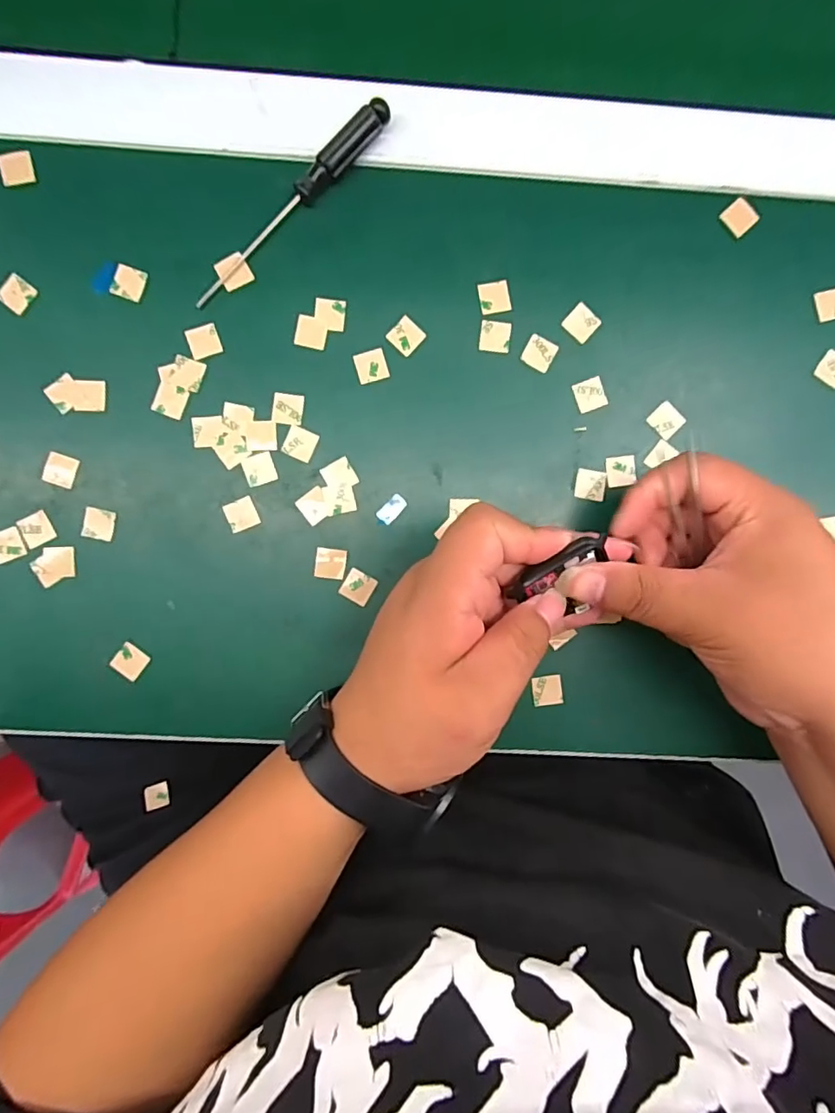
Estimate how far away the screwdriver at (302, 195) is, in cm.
27.5
